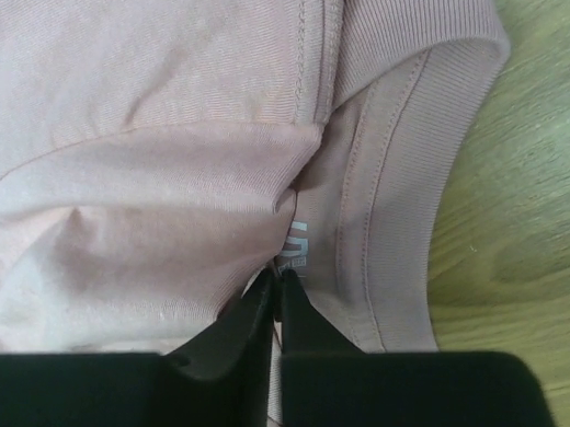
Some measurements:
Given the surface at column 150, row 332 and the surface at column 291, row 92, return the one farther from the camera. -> The surface at column 150, row 332 is deeper.
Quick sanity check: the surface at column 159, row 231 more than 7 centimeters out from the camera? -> Yes.
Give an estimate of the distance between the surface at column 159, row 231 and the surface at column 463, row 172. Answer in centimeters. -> Close to 10.3 centimeters.
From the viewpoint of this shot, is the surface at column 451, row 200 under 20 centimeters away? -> Yes.
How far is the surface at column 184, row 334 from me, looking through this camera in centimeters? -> Estimated at 14.7 centimeters.
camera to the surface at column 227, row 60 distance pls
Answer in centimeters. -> Estimated at 12.6 centimeters.
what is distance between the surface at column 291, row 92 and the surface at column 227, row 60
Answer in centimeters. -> It's about 2.2 centimeters.
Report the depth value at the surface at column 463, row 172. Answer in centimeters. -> Approximately 11.9 centimeters.
